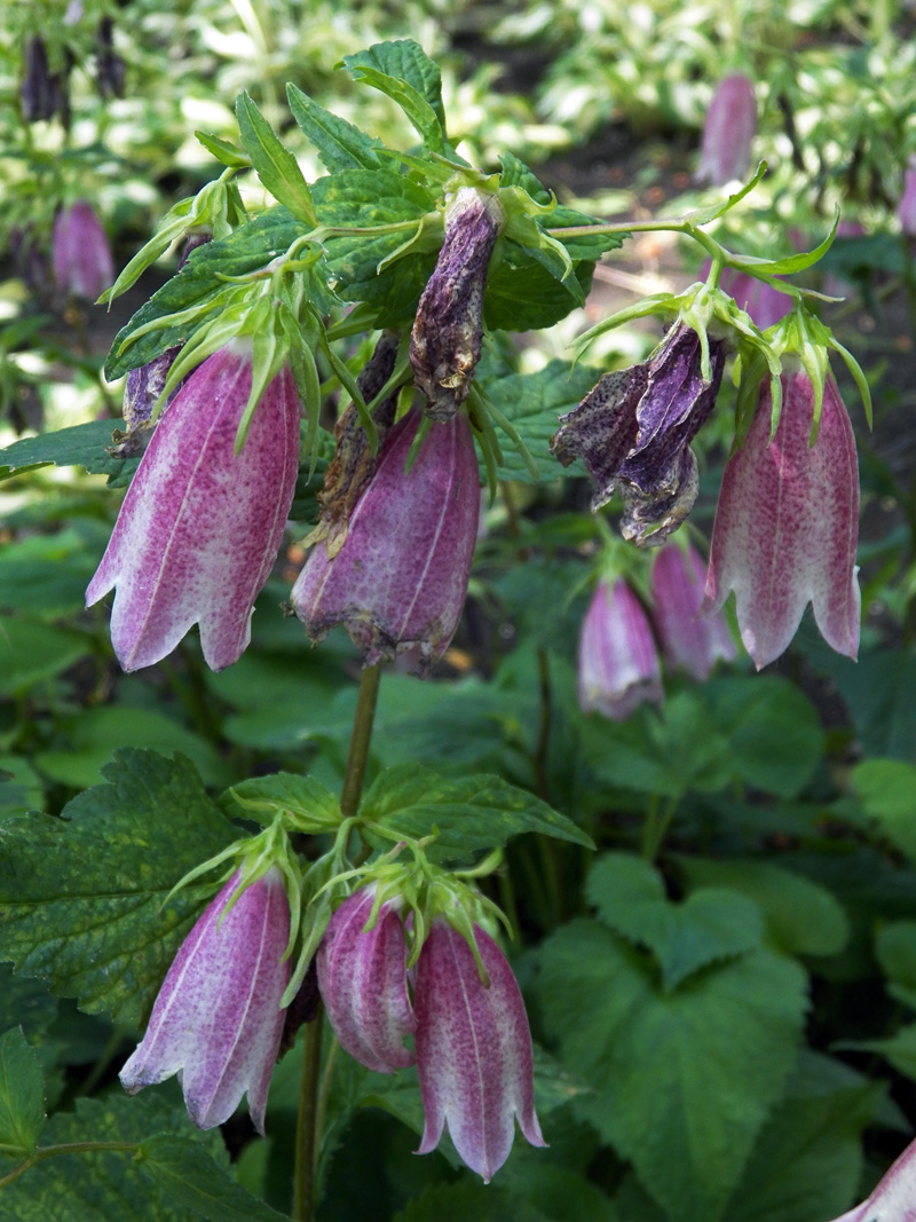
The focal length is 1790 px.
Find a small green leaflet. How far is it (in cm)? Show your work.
Pixel: (462, 810)
Endpoints: (364, 798), (589, 837)
Apparent size = sqrt((589 - 364)^2 + (837 - 798)^2) = 228 px
Physical size: about 4.2 cm
Depth = focal length * physical size / apparent size = 1790 * 4.2 / 228 = 33.0 cm
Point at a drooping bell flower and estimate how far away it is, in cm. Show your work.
Pixel: (203, 517)
Endpoints: (151, 663), (250, 344)
Apparent size = sqrt((250 - 151)^2 + (663 - 344)^2) = 334 px
Physical size: about 5.3 cm
Depth = focal length * physical size / apparent size = 1790 * 5.3 / 334 = 28.4 cm
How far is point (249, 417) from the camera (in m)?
0.27
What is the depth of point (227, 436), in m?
0.28
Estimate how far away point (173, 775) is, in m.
0.33
